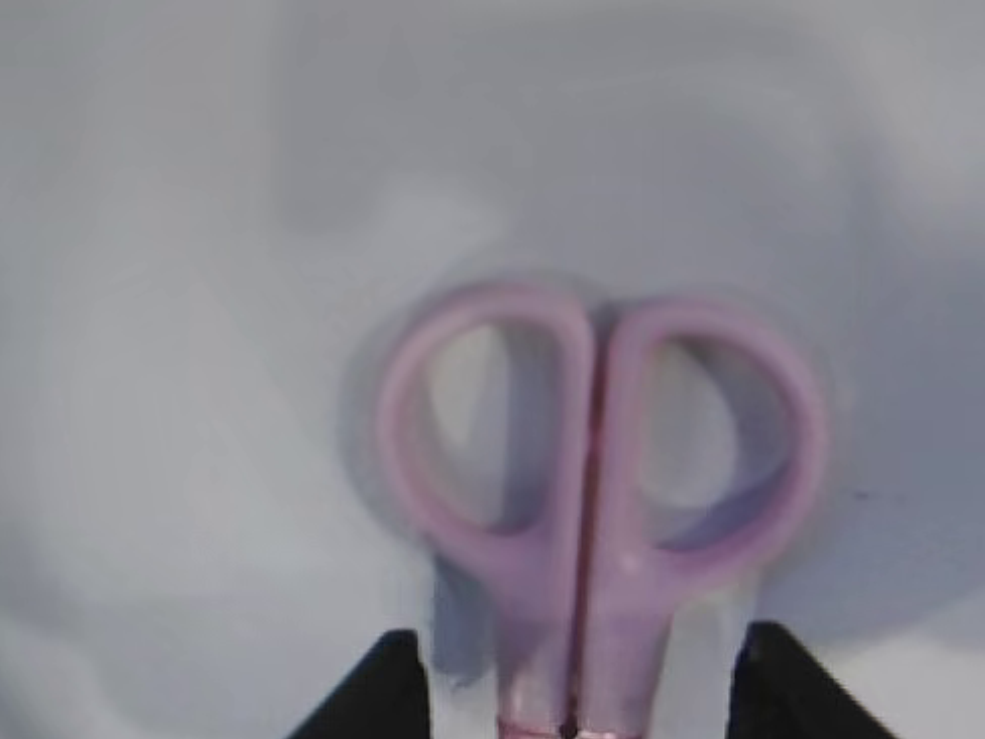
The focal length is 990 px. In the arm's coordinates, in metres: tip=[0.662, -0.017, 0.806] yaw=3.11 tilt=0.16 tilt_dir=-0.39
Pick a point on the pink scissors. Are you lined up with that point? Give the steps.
Pink scissors: pixel (584, 594)
Where the gripper would land: (575, 637)
Offset right in the image ≈ 0.001 m
Offset up in the image ≈ 0.006 m
Image right, in the arm's axes = (cos(yaw), sin(yaw)) = (cos(3.11), sin(3.11)) = (-1.000, 0.032)
Image up, in the arm's axes = (-sin(yaw), cos(yaw)) = (-0.032, -1.000)
Move = offset right × image right + offset up × image up = 0.001 × (-1.000, 0.032) + 0.006 × (-0.032, -1.000) = (-0.001, -0.006) m
Target = tip + move = (0.662, -0.017) + (-0.001, -0.006) = (0.661, -0.023) m
Length of the move = √((-0.001)² + (-0.006)²) = 0.006 m
Lined up (within 0.02 m)? 0.006 < 0.02, so yes
